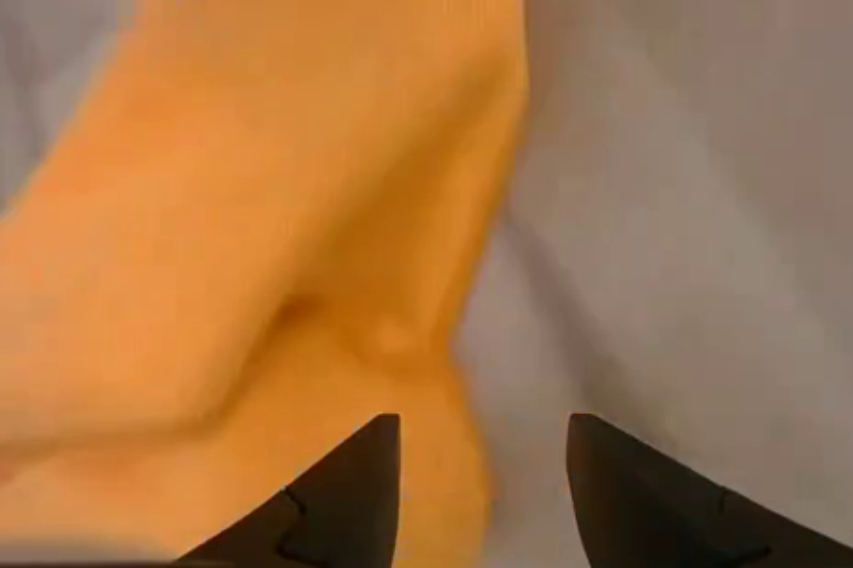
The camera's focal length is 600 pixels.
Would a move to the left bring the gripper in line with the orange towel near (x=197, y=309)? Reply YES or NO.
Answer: YES
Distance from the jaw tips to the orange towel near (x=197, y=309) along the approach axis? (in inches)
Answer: ~2.2 in
